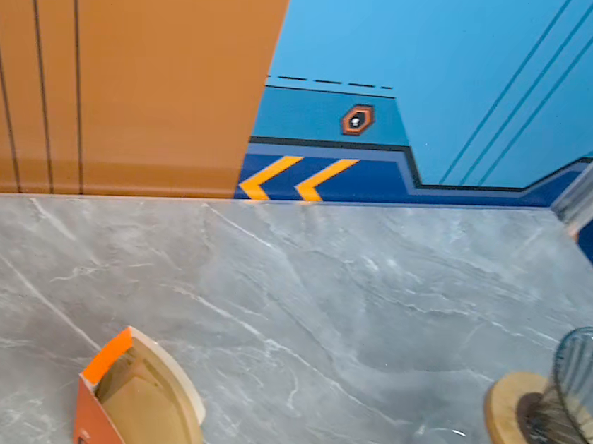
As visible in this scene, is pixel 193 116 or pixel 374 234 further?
pixel 374 234

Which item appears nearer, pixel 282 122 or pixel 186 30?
pixel 186 30

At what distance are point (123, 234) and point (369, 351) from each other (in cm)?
31.2

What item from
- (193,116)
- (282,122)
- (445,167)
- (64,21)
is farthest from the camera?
(445,167)

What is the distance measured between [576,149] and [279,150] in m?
0.477

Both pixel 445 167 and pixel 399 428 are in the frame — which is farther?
pixel 445 167

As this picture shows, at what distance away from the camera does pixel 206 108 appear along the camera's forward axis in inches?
21.97

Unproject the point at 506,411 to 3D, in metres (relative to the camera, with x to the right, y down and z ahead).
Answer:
(0.166, 0.146, 0.400)

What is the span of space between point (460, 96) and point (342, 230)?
0.212m

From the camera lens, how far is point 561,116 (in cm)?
75.8

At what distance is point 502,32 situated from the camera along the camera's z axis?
625 mm

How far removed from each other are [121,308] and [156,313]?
0.037m

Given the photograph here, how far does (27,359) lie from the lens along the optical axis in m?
0.403

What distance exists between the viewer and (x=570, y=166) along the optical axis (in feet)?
2.781

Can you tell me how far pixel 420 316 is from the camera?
0.612 m

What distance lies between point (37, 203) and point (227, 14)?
28.8cm

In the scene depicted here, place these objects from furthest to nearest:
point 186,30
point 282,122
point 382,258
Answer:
point 382,258 > point 282,122 > point 186,30

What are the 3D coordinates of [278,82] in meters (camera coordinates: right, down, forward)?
(-0.027, -0.145, 0.571)

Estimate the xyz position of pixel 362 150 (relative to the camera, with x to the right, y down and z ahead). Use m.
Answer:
(0.082, -0.085, 0.682)

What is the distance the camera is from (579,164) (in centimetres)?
85.1

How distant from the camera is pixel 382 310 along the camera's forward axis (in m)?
0.597

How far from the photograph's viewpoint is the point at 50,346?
0.419 m

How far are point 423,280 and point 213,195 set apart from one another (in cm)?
30.0
